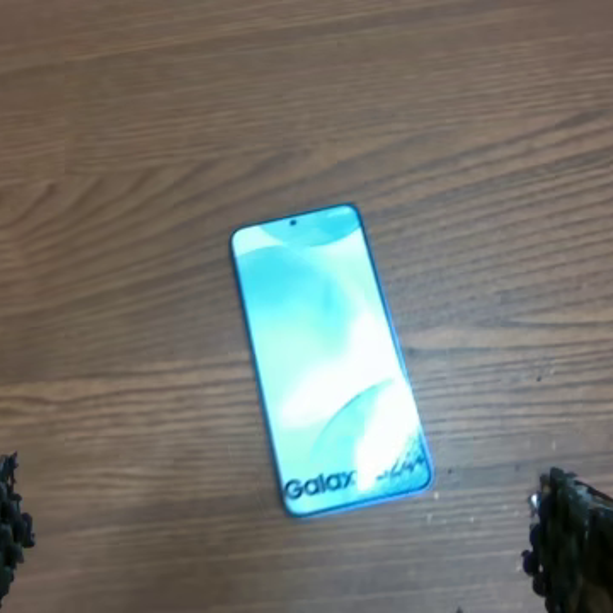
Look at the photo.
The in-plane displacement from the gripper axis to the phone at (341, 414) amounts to 0.029 meters right and 0.100 meters down.
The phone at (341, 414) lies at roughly 0.281 meters from the camera.
